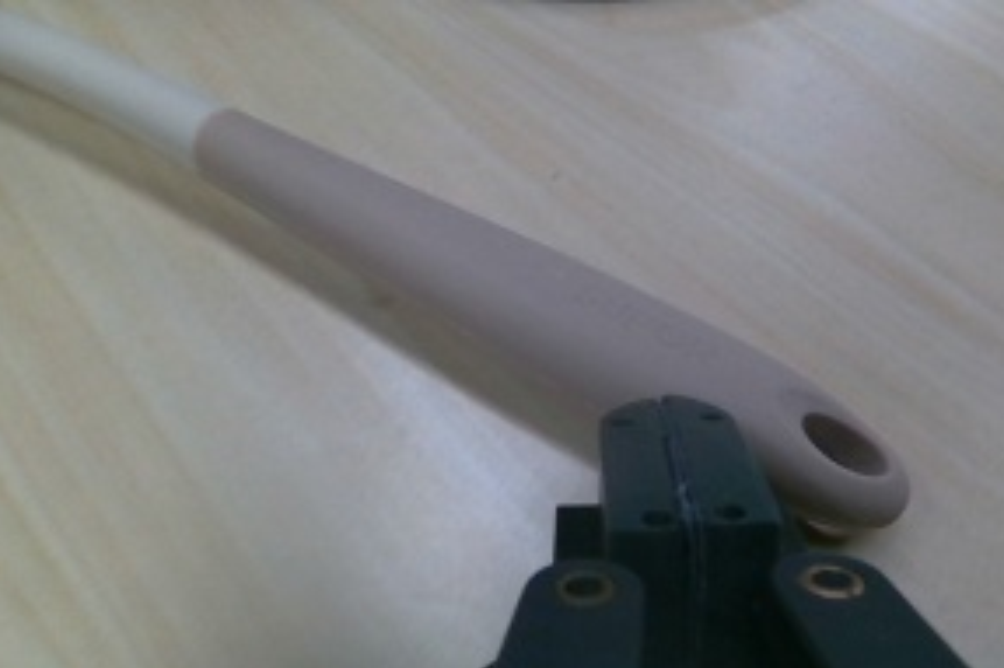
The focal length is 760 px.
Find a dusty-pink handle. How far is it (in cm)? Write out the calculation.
Position in the image: (568, 323)
Opposite edges: (527, 368), (580, 262)
Span in pixels = sqrt((580 - 527)**2 + (368 - 262)**2) = 119 px
Physical span ~ 1.6 cm
Distance from the camera = focal length * physical span / span in pixels = 760 * 1.6 / 119 = 10.2 cm
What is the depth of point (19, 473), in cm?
11.5
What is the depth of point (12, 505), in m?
0.112
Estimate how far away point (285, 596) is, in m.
0.105
